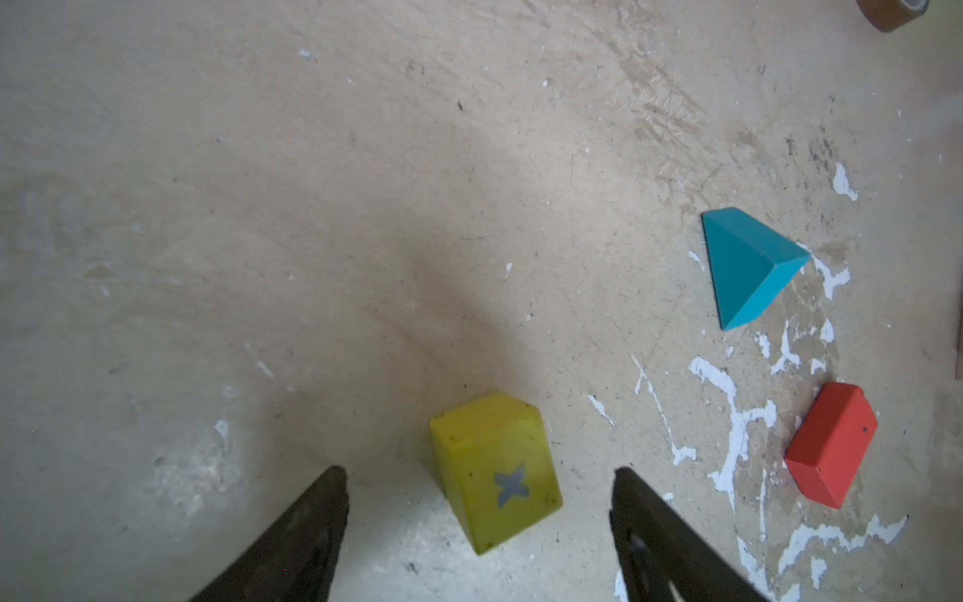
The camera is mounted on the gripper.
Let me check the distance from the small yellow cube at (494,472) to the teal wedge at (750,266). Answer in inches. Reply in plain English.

Approximately 5.9in.

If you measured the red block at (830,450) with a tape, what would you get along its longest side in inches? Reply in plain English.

Best guess, 2.6in.

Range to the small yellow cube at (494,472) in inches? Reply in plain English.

The depth is 3.7in.

